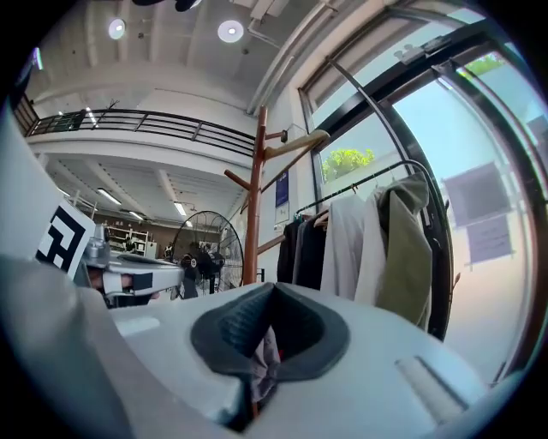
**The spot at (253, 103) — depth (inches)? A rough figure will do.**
99 inches

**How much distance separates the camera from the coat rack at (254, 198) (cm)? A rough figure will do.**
33 centimeters

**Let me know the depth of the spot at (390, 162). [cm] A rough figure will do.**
76 centimeters

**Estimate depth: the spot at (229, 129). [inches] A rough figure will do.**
92 inches

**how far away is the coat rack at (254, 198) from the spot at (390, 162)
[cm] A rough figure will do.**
111 centimeters

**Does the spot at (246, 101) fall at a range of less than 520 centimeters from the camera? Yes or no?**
yes

